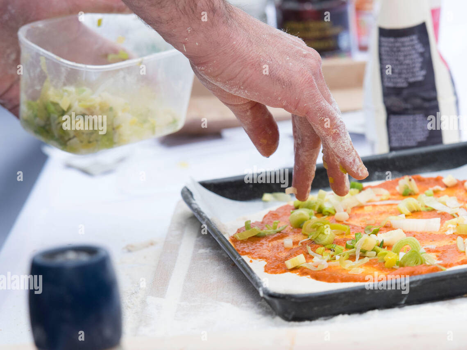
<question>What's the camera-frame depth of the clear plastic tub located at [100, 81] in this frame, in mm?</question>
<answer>Its depth is about 850 mm.</answer>
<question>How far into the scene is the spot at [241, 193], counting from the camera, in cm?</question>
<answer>I'd estimate 91.2 cm.</answer>
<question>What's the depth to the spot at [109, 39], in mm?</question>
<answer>The depth is 976 mm.</answer>
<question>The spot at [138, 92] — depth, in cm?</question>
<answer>The spot at [138, 92] sits about 88.3 cm away.</answer>
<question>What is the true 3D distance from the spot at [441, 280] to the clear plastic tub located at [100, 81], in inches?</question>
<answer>approx 14.9 in</answer>
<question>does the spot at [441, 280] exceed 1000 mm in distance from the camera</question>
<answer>No</answer>
